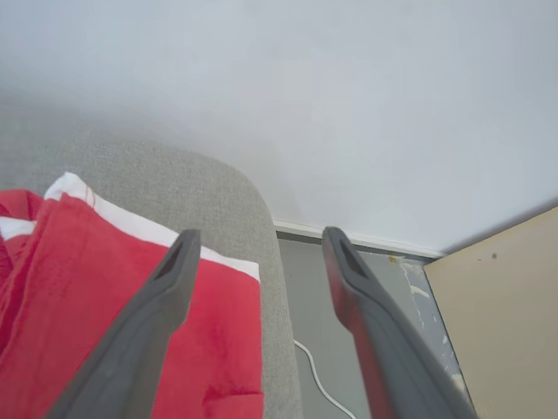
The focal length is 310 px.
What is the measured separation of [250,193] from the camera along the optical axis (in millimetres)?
355

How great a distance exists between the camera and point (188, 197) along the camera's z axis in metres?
0.301

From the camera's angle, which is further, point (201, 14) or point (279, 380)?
point (201, 14)

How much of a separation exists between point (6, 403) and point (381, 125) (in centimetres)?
48.4

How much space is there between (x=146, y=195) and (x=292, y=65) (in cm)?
23.3

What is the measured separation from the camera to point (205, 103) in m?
0.401

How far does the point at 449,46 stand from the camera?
379mm

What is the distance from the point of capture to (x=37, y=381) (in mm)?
134

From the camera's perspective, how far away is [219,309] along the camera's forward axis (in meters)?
0.213

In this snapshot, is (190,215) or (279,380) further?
(190,215)

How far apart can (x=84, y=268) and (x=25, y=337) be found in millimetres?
46

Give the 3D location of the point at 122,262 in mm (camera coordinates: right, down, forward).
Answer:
(-102, 34, 195)

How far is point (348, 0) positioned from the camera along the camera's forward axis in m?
0.333

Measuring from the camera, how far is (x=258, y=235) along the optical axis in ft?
1.040

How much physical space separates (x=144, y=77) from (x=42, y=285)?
28.8 cm

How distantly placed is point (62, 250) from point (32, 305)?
3.5cm

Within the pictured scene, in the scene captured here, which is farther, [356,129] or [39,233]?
[356,129]

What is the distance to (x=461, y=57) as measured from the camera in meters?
0.394

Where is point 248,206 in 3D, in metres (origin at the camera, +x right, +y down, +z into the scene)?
(-0.034, -0.003, 0.338)

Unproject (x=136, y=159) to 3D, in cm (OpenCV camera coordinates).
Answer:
(-13.8, -4.8, 29.7)

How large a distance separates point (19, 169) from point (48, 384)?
0.173 metres

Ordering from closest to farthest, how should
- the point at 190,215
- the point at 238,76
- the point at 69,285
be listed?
the point at 69,285 → the point at 190,215 → the point at 238,76

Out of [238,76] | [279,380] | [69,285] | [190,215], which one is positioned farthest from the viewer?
[238,76]
